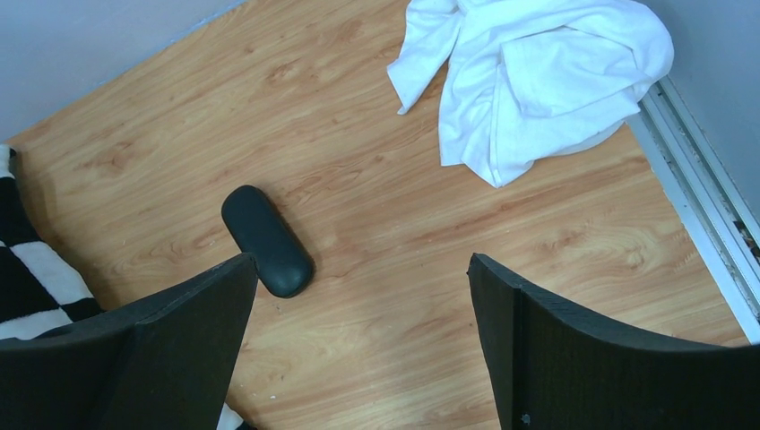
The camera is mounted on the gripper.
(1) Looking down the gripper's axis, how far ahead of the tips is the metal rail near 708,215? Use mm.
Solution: 155 millimeters.
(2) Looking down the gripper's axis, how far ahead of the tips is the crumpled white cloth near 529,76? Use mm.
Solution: 264 millimeters.
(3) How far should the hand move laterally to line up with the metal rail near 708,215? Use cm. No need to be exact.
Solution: Right 33 centimeters.
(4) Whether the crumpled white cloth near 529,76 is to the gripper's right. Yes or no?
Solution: Yes.
